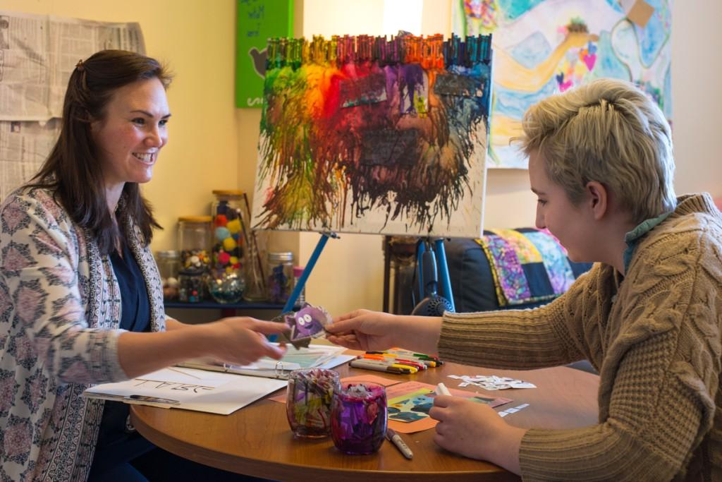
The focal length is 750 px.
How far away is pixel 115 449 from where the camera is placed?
1.56 m

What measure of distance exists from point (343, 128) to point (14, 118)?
3.99 feet

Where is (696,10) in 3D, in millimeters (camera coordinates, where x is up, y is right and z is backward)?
(1364, 1989, -4461)

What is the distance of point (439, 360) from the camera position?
1749mm

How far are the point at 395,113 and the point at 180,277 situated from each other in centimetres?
131

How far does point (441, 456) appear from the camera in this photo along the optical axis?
3.86 feet

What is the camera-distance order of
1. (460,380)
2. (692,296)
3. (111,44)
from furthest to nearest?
(111,44), (460,380), (692,296)

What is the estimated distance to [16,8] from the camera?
2.64 meters

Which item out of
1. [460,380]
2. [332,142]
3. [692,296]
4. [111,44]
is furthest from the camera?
[111,44]

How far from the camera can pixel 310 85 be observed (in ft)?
8.09

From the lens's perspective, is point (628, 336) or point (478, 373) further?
point (478, 373)

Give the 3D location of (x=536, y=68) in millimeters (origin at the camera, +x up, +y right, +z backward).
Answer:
(909, 925, -3955)

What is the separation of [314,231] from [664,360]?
1483mm

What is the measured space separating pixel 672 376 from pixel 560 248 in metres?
2.70

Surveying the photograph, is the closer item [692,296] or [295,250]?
[692,296]

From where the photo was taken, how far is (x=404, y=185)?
233cm

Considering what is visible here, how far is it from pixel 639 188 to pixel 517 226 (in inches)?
114

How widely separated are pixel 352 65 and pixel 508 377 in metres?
1.20

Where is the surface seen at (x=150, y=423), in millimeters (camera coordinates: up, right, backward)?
(-312, -361, -1289)

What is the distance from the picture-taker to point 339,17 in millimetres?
3273

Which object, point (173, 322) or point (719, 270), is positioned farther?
point (173, 322)

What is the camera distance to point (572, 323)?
4.77ft

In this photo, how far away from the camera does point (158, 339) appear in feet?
4.35
